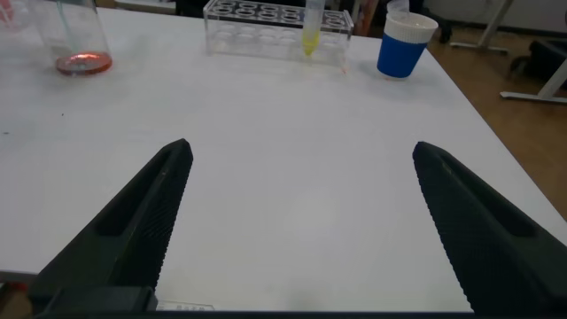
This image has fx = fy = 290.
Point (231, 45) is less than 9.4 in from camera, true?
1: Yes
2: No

2

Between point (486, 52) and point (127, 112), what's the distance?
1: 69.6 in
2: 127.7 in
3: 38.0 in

2

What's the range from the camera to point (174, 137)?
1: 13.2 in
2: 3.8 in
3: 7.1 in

1

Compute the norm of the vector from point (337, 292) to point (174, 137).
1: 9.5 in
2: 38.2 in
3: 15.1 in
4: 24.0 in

1

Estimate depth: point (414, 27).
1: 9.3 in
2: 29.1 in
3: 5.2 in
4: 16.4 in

4

